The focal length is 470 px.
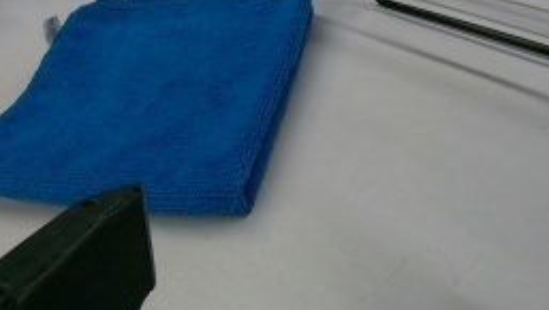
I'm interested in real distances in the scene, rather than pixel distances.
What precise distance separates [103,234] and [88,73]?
22.1cm

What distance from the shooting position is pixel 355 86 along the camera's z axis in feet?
0.728

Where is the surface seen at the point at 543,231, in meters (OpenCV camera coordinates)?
(0.091, 0.026, 0.146)

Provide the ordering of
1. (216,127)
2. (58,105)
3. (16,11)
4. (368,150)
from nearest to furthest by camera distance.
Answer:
(368,150), (216,127), (58,105), (16,11)

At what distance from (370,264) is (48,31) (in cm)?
29.9

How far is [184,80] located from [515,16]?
17.1cm

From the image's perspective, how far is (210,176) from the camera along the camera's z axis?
7.60 inches

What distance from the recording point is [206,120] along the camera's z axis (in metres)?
0.218

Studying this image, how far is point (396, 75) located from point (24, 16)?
313 millimetres

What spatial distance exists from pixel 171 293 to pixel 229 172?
2.01 inches

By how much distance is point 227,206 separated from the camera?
0.185 m

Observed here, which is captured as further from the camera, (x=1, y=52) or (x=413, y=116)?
(x=1, y=52)

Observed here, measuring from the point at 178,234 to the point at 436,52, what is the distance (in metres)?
0.147

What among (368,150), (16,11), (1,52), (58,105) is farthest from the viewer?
(16,11)

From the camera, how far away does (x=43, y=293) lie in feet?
0.212

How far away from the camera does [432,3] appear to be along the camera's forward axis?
0.249 meters

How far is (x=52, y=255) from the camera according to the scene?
69mm

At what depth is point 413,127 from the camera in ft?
0.639

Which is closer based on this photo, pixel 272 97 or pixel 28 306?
pixel 28 306

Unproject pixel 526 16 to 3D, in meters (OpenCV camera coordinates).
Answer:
(0.126, -0.070, 0.219)

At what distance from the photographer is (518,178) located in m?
0.162

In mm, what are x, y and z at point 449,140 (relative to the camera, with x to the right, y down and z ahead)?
(72, -6, 184)
